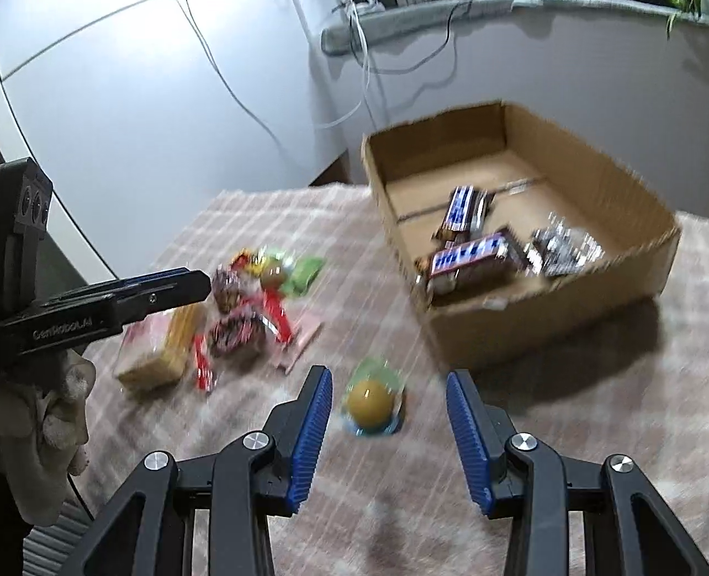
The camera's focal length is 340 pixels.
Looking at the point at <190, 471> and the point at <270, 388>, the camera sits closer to the point at <190, 471>.
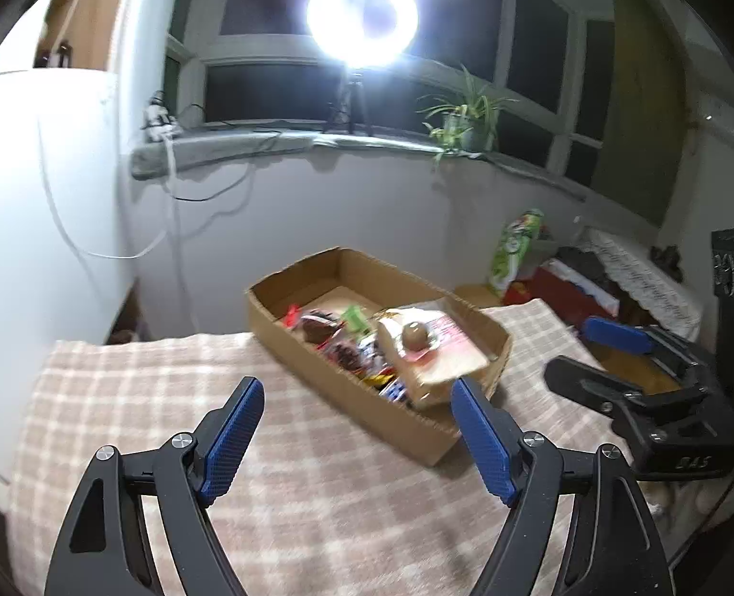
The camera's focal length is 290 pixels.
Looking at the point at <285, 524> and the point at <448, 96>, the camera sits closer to the point at <285, 524>.
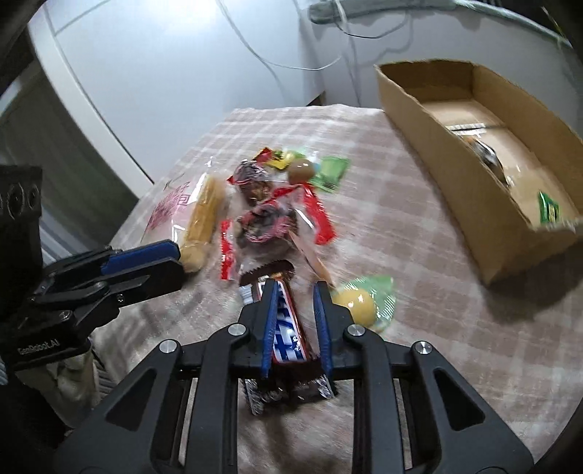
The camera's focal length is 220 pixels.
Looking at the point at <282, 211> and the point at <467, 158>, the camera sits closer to the point at <467, 158>.
